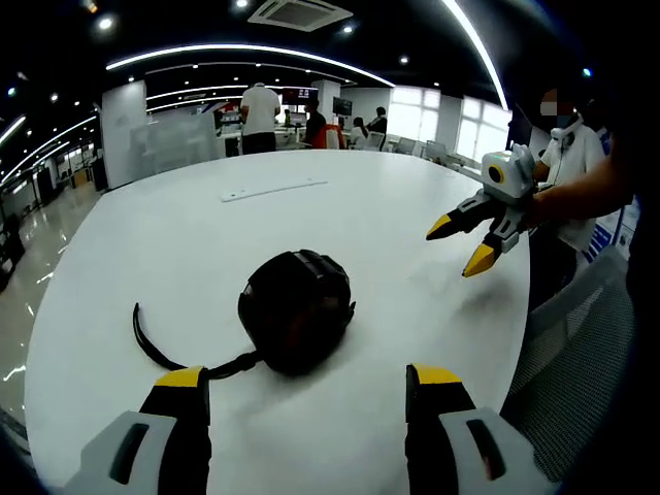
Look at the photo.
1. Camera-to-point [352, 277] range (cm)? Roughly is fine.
Roughly 26 centimetres.
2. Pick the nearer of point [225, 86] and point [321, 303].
Point [321, 303].
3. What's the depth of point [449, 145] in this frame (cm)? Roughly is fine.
Roughly 394 centimetres.
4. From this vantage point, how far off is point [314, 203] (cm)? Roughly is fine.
Roughly 44 centimetres.
